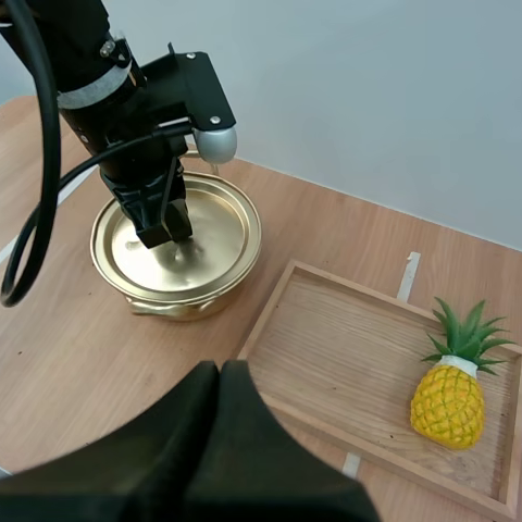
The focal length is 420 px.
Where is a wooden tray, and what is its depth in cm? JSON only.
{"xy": [335, 348], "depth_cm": 43.1}
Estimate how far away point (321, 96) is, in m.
0.472
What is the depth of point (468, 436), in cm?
33.7
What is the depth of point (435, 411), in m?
0.345
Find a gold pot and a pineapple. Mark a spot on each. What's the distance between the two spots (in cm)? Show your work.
Gold pot: at (183, 282), depth ≈ 39.7 cm
Pineapple: at (448, 397), depth ≈ 34.6 cm
Gap in the image plane ≈ 24.6 cm
Depth gap = 39.7 − 34.6 = 5.1 cm
Straight-line distance = √(gap in the image plane² + depth gap²) = √(24.6² + 5.1²) = 25.1 cm
